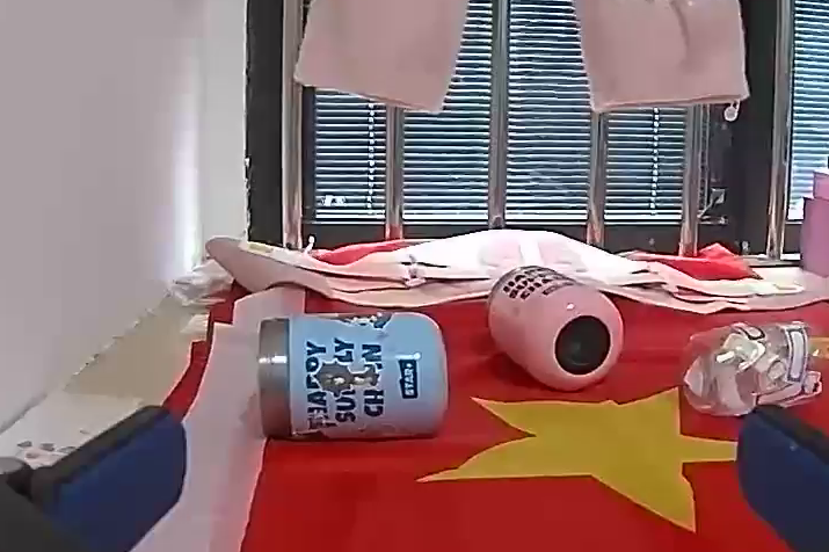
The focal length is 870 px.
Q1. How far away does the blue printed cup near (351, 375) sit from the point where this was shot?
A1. About 19.6 inches

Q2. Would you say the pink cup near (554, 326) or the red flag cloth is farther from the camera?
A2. The pink cup

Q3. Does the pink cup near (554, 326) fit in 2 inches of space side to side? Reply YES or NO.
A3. NO

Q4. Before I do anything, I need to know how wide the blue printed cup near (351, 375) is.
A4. About 2.9 inches

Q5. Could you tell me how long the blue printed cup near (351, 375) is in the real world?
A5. About 4.4 inches

